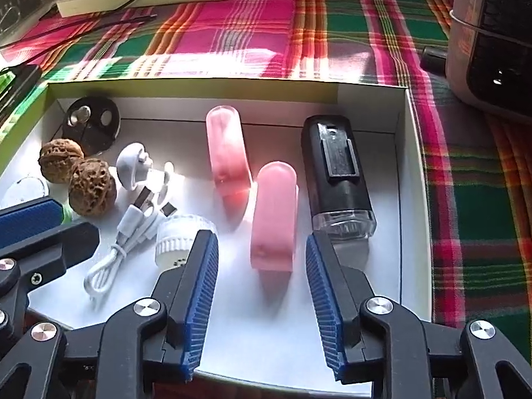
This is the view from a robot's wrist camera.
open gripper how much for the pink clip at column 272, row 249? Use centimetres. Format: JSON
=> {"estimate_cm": 1.8}
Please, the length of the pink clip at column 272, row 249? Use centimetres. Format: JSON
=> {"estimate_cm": 4.8}
